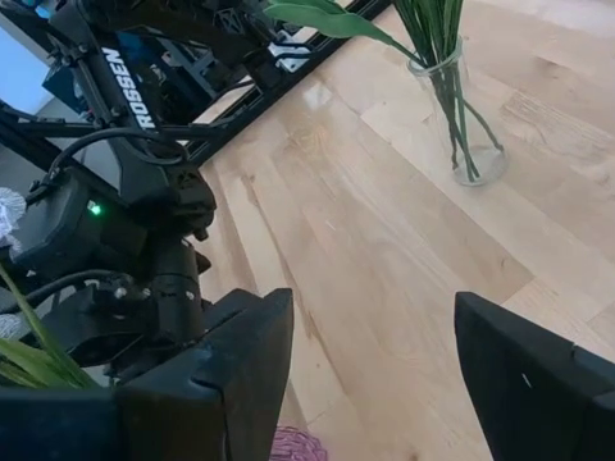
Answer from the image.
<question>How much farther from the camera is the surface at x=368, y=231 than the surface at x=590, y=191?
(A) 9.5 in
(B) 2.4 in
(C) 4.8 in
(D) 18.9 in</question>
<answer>C</answer>
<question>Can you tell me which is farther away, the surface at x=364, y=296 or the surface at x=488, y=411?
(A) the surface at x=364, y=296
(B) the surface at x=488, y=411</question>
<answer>A</answer>
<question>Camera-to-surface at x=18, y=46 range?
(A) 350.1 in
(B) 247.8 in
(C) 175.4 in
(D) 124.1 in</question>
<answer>C</answer>
